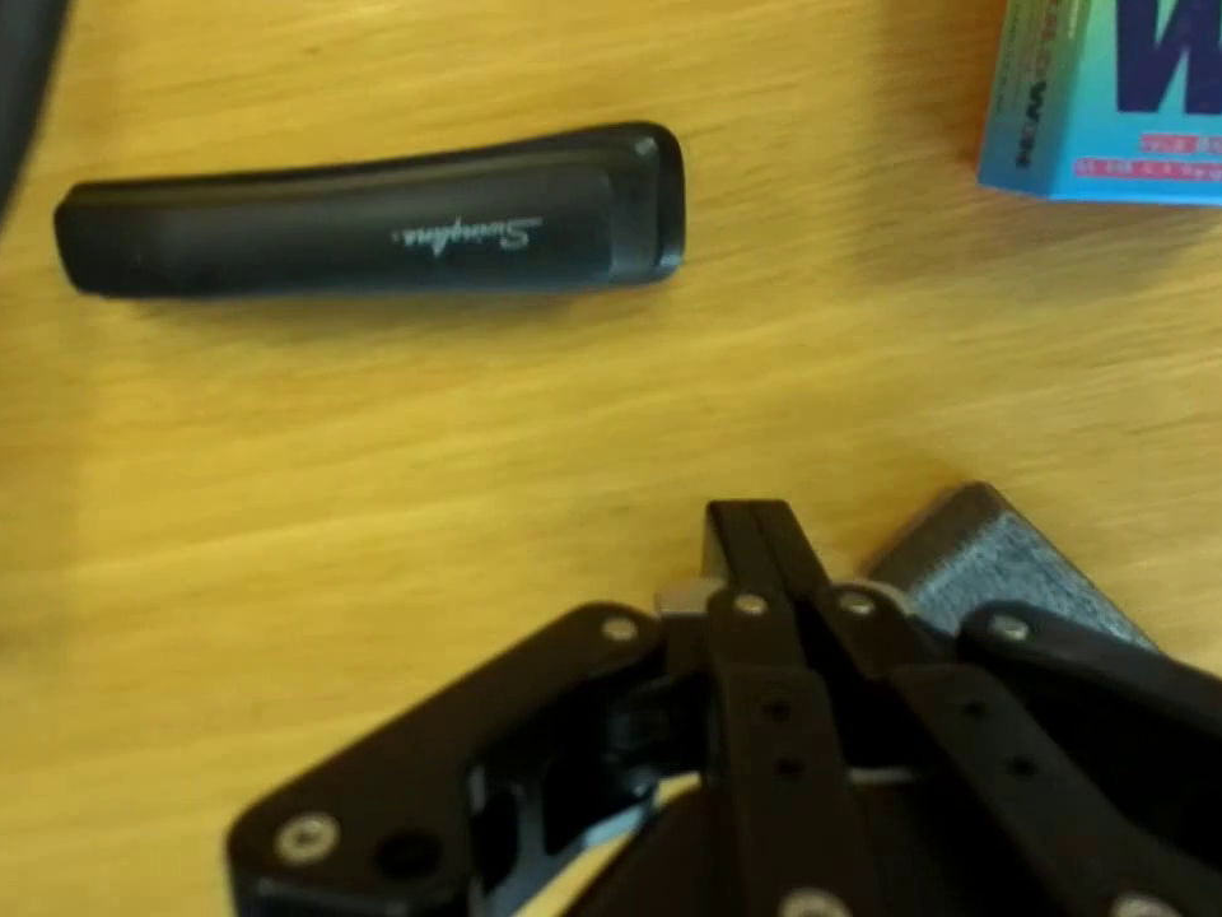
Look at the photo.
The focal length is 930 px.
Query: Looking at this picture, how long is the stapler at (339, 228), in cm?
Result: Around 16.5 cm.
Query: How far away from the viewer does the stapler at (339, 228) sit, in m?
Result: Around 0.229 m.
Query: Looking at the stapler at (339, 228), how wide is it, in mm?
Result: Around 34 mm.
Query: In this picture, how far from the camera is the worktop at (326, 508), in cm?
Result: Around 30.7 cm.
